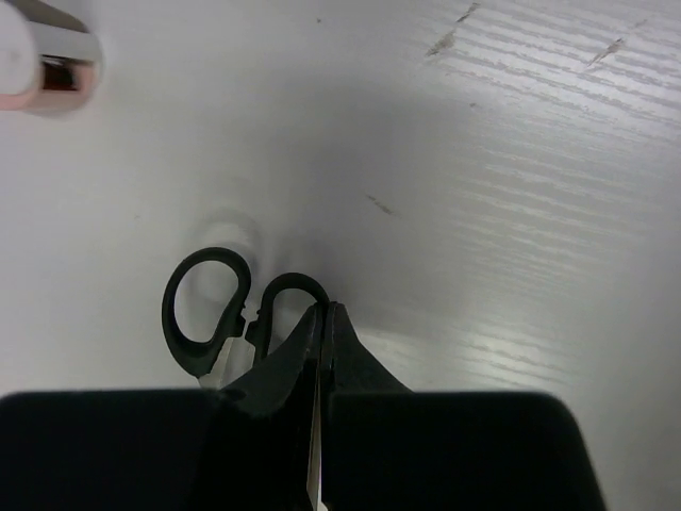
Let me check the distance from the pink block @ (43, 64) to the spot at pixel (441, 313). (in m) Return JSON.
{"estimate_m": 0.152}
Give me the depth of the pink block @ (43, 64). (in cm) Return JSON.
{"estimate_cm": 12.9}
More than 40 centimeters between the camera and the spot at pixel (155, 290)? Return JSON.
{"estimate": false}
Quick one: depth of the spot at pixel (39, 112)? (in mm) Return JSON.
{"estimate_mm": 159}
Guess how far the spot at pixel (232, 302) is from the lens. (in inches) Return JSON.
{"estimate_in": 6.2}
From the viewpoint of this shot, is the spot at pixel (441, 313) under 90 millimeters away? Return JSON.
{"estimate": false}
